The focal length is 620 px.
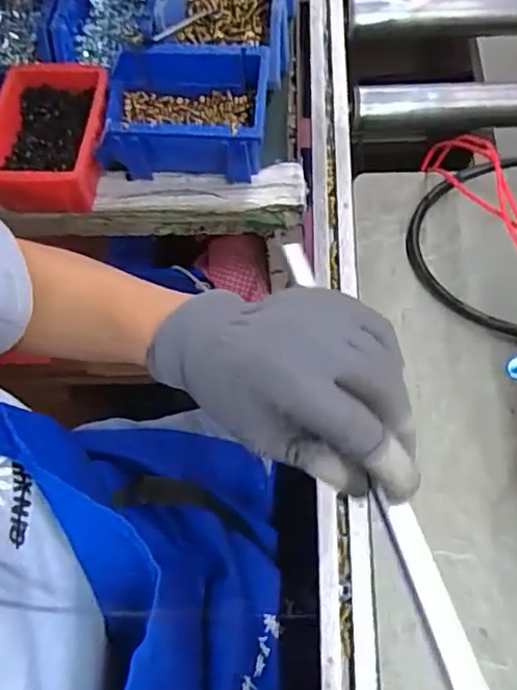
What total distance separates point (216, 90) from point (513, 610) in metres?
0.521

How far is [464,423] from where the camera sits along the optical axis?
0.515 meters

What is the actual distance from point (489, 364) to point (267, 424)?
0.312 meters

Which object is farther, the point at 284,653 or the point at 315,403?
the point at 284,653

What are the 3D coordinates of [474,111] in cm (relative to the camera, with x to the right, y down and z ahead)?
(24.5, -26.2, 69.6)

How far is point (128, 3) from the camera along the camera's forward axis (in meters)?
0.672

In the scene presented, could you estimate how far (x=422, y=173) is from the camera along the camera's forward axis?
0.623 meters

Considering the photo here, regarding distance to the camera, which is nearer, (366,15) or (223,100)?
(223,100)

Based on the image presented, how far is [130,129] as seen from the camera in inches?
21.63

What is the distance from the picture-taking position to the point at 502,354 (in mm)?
534

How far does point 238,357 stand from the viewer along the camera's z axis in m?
0.290

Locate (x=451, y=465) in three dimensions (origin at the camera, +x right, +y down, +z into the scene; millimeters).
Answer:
(157, 98, 494)

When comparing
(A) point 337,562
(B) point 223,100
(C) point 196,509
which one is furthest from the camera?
(B) point 223,100

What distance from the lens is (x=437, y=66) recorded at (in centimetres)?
82.0

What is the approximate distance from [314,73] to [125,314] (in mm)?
451

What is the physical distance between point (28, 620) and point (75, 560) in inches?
1.75

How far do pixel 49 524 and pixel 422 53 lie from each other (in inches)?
29.69

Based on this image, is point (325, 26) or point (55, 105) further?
point (325, 26)

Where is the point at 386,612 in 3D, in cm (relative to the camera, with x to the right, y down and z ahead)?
(9.6, 20.0, 45.4)

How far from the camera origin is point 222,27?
25.38 inches

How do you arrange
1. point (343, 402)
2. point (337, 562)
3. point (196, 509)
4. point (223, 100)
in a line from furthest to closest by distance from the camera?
1. point (223, 100)
2. point (196, 509)
3. point (337, 562)
4. point (343, 402)

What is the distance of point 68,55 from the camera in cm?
65.6

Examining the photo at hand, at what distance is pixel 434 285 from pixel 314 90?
0.902 feet
